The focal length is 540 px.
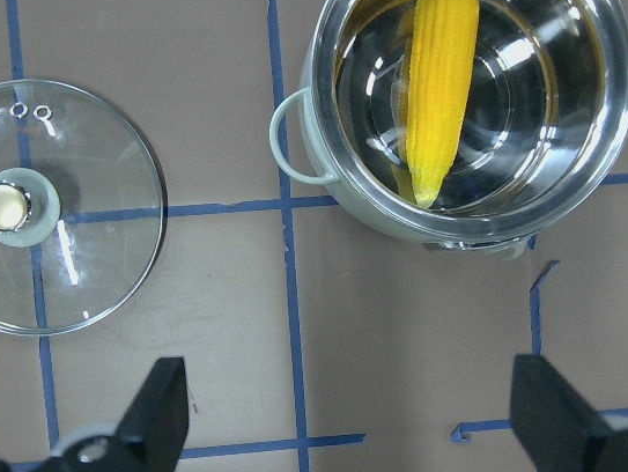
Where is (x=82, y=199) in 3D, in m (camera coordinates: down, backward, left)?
(-0.034, -0.508, 0.218)

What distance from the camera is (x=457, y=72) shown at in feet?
1.413

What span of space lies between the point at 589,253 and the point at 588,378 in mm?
126

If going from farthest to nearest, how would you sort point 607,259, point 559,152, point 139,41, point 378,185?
point 607,259 → point 139,41 → point 559,152 → point 378,185

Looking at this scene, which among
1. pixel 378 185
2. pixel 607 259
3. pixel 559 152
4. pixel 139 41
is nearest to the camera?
pixel 378 185

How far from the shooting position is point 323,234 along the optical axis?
523mm

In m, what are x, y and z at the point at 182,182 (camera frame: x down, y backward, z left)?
(-0.051, -0.514, 0.125)

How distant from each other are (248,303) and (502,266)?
25.2 centimetres

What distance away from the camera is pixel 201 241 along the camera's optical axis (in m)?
0.517

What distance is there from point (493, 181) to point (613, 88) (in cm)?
11.5

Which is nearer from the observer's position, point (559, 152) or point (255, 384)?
point (559, 152)

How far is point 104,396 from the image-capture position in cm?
51.8

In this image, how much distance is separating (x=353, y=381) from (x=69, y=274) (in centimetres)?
29.0

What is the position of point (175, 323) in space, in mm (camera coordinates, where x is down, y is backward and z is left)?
(84, -519, 134)

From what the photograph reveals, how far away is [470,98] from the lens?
485 mm

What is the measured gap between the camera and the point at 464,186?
0.480 m

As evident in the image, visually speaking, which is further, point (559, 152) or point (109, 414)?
point (109, 414)

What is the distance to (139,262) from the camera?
1.682ft

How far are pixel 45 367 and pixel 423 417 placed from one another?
370 millimetres

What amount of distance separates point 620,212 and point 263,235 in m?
0.355

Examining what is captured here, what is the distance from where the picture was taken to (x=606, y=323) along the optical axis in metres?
0.543

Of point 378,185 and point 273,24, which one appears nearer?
point 378,185

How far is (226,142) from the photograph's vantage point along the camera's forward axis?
1.688ft
